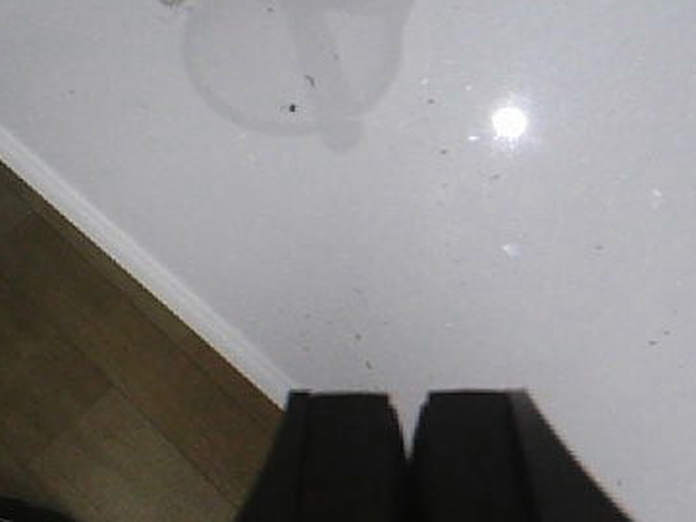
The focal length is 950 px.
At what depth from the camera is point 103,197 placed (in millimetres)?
373

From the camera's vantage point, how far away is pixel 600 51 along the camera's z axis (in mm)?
407

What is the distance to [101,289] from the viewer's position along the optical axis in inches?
47.87

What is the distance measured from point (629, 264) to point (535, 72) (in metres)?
0.095

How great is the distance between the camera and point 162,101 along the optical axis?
1.286 feet

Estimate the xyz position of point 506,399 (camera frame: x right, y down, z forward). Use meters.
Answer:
(0.019, 0.017, 0.114)

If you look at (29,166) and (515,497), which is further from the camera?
(29,166)

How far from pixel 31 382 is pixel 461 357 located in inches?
36.43

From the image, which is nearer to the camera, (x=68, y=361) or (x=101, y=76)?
(x=101, y=76)

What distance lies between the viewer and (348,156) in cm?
38.3

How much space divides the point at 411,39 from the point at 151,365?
84.5cm

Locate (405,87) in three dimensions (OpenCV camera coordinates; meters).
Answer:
(0.024, -0.073, 0.397)

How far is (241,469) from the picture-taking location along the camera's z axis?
1.130m

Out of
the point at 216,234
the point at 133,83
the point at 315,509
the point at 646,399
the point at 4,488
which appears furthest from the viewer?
the point at 4,488

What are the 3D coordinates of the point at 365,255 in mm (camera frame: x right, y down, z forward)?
(7, -2, 366)

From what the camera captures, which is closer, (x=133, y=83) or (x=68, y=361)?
(x=133, y=83)

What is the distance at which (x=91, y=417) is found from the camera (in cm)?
115.3

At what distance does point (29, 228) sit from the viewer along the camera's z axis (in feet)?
4.094

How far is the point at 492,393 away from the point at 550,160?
28.3cm

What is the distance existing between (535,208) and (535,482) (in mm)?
290

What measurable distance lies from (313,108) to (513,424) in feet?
0.976

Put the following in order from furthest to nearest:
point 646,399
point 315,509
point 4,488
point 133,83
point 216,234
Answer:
point 4,488 > point 133,83 > point 216,234 > point 646,399 > point 315,509

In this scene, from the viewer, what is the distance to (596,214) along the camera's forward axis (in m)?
0.375
